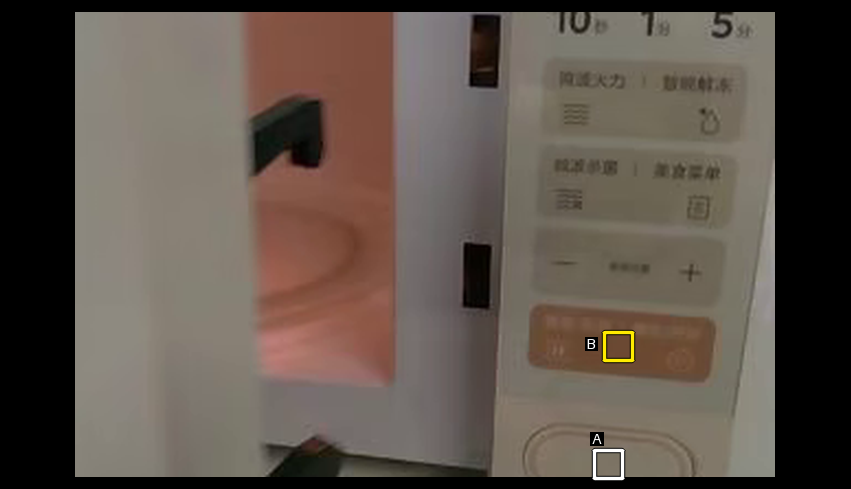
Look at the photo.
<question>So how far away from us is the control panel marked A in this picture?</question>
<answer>Roughly 295 mm.</answer>
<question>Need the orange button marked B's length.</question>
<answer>Roughly 57 mm.</answer>
